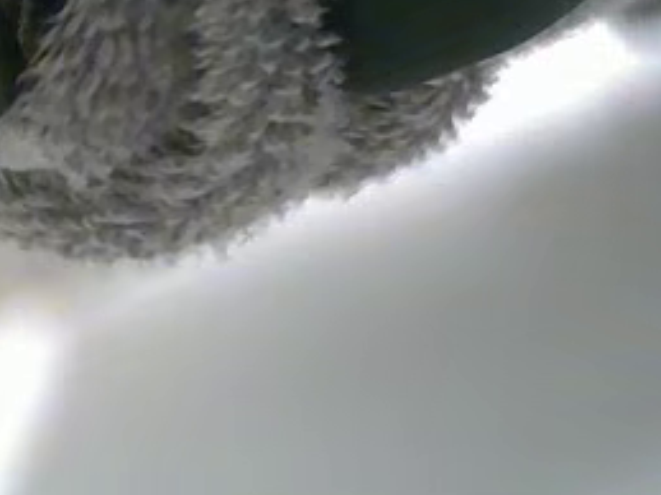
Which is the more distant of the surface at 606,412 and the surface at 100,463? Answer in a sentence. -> Of the surface at 606,412 and the surface at 100,463, the more remote from the camera is the surface at 100,463.
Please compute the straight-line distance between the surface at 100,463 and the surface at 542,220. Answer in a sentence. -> The vector from the surface at 100,463 to the surface at 542,220 has a length of 246mm.
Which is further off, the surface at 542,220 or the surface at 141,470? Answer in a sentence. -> Of the surface at 542,220 and the surface at 141,470, the camera is farther from the surface at 542,220.
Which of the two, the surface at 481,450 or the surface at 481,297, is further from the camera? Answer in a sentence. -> Of the surface at 481,450 and the surface at 481,297, the one farther from the camera is the surface at 481,297.
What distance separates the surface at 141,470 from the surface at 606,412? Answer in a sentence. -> Taking depth into account, the surface at 141,470 and the surface at 606,412 are 199mm apart.
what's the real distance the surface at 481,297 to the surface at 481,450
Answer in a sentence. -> The direct distance between the surface at 481,297 and the surface at 481,450 works out to 111mm.
